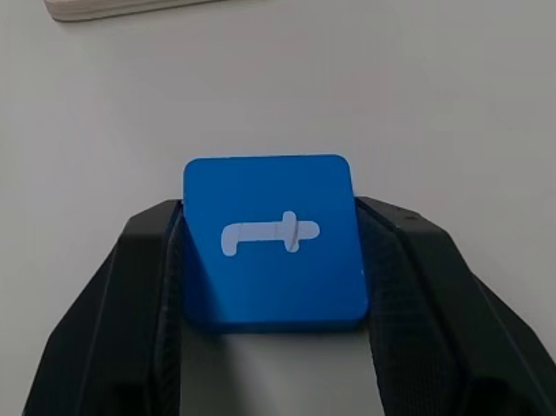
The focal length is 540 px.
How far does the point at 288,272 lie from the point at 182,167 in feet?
0.127

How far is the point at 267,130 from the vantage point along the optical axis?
0.396 feet

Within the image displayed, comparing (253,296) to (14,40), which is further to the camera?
(14,40)

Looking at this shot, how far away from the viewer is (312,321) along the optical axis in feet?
0.292

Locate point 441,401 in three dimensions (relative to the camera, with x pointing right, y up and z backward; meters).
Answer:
(0.019, -0.023, -0.068)

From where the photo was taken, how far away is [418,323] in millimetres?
72

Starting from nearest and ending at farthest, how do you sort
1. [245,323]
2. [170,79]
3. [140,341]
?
[140,341] < [245,323] < [170,79]

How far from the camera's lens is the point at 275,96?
125 millimetres

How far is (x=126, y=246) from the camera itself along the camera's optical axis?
0.250 ft

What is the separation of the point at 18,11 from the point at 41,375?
0.343 ft

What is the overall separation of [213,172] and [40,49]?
0.063 meters

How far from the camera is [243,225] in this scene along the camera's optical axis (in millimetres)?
93

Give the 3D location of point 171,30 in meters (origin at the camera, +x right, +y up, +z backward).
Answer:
(-0.026, 0.044, -0.129)

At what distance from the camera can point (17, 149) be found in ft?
0.372

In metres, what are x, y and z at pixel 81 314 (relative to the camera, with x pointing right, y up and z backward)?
(-0.025, -0.013, -0.067)

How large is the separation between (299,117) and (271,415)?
0.062 metres

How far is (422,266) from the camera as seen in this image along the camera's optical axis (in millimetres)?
75

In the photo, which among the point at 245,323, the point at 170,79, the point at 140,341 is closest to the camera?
the point at 140,341

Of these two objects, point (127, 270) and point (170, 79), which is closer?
point (127, 270)

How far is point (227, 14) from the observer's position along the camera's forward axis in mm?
133

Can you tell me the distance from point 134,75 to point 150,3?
0.021m

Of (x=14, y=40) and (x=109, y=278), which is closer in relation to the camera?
(x=109, y=278)
